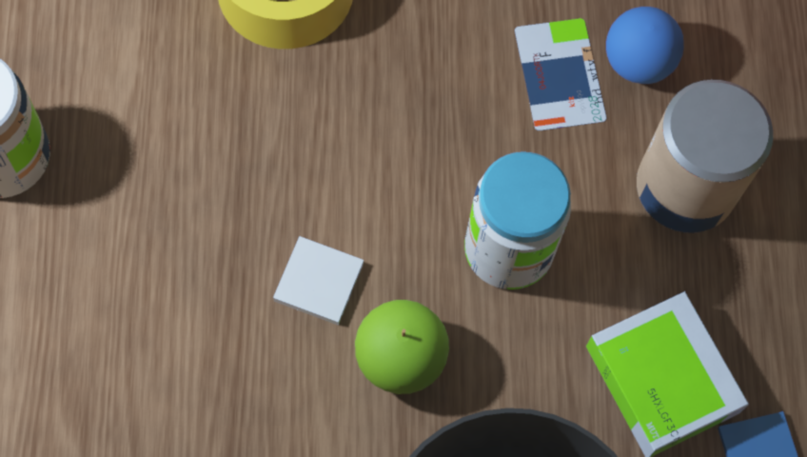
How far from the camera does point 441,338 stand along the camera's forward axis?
40.65 inches

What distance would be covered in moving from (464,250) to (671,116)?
18.1 centimetres

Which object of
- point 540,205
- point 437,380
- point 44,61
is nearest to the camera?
point 540,205

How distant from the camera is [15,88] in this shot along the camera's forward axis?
3.340 feet

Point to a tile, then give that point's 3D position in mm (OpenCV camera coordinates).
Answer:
[318,280], at (-60, 37, 1085)

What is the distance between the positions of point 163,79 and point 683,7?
399 mm

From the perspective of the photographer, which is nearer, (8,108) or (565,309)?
(8,108)

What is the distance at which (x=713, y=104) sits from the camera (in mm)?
1029

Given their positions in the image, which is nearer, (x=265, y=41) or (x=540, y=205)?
(x=540, y=205)

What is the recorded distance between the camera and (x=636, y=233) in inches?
43.85

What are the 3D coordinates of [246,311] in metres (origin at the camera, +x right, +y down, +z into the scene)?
(-0.111, 0.059, 1.085)

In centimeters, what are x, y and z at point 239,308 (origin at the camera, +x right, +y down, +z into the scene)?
(-11.6, 5.7, 108.5)

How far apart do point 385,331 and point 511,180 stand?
5.16 inches

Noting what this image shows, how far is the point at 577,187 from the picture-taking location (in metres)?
1.125

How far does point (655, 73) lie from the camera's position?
1.117 m

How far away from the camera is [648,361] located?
1051mm

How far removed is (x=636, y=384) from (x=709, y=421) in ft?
0.179

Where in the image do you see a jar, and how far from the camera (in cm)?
(517,220), 99.4 cm

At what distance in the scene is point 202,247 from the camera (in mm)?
1100
